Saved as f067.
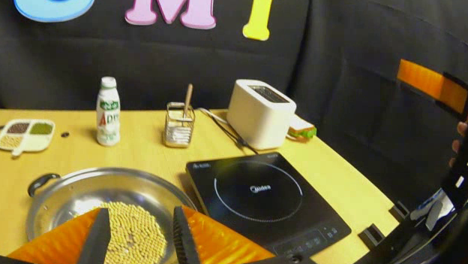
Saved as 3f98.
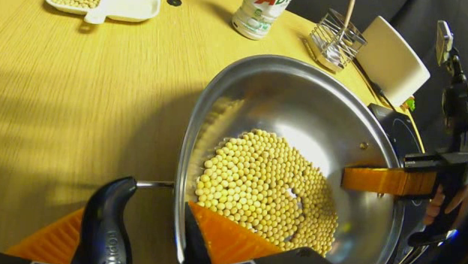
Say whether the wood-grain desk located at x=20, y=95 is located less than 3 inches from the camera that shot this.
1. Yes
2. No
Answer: 2. No
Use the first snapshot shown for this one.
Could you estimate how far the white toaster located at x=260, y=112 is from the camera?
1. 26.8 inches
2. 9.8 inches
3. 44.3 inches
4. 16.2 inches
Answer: 1. 26.8 inches
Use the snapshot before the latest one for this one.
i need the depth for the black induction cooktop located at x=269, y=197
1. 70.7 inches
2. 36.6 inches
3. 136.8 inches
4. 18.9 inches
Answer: 4. 18.9 inches
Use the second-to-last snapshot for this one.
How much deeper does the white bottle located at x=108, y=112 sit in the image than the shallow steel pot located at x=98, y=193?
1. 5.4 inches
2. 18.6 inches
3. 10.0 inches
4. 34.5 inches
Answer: 1. 5.4 inches
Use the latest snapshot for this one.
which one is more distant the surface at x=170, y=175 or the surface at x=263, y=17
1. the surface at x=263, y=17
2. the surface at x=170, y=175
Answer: 1. the surface at x=263, y=17
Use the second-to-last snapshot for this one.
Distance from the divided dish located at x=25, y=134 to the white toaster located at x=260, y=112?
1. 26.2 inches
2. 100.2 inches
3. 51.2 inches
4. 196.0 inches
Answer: 1. 26.2 inches
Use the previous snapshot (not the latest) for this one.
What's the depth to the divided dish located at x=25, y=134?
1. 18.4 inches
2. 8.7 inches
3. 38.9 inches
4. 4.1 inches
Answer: 1. 18.4 inches
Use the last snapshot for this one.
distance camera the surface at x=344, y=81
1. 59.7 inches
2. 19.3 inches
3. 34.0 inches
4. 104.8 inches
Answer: 2. 19.3 inches
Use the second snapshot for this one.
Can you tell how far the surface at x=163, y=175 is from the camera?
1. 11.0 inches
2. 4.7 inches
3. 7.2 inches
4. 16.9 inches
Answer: 3. 7.2 inches
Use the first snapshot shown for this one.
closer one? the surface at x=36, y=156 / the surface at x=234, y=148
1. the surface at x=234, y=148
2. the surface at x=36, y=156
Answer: 2. the surface at x=36, y=156
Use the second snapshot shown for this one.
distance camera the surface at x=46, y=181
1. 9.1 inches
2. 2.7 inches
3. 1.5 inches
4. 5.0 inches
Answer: 4. 5.0 inches
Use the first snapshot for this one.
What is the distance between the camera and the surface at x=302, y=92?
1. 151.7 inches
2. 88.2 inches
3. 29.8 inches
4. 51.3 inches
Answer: 4. 51.3 inches
